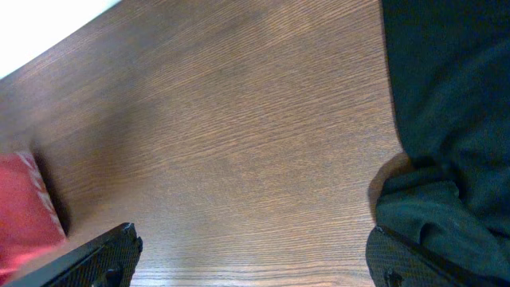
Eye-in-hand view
Prompt: how much left or right till im lined up with the long black garment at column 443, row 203
Reply in plain English.
Response: That's 16.5 cm right.

Prompt: After going 20 cm forward, am I still short of the long black garment?
Response: No.

